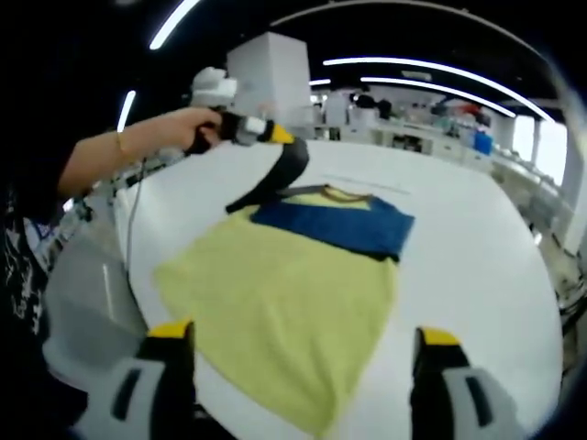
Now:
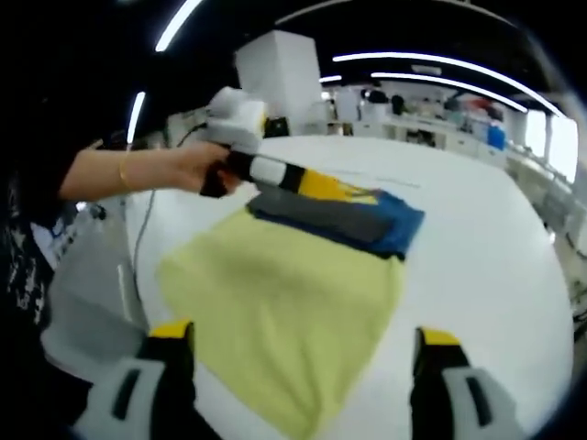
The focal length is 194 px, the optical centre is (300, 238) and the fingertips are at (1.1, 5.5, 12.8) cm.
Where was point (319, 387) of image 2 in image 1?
[331, 379]
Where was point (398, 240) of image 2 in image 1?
[391, 243]
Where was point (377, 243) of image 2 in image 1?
[371, 246]
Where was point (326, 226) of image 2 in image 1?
[322, 230]
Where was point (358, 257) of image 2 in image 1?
[354, 259]
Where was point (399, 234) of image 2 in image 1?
[392, 237]
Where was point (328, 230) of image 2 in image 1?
[324, 234]
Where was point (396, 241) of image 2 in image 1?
[390, 244]
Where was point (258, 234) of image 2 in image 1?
[255, 237]
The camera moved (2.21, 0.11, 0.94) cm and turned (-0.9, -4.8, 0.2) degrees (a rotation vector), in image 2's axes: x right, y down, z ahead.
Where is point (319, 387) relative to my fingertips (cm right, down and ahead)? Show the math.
In image 1: (331, 379)
Lens distortion: too large to triangulate
Estimated depth ~ 13.4 cm
Right of the camera ~ 1.7 cm
Down from the camera ~ 13.2 cm
Offset = (right, down, depth) - fingertips = (1.7, 13.2, 13.4) - (1.1, 5.5, 12.8) = (0.6, 7.7, 0.6) cm
Between the fingers? no
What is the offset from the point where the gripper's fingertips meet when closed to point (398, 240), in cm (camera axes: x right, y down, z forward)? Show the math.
In image 1: (391, 243)
Lens distortion: too large to triangulate
Estimated depth ~ 25.7 cm
Right of the camera ~ 14.4 cm
Down from the camera ~ 0.3 cm
Offset = (right, down, depth) - fingertips = (14.4, 0.3, 25.7) - (1.1, 5.5, 12.8) = (13.3, -5.2, 12.9) cm
Between the fingers? no
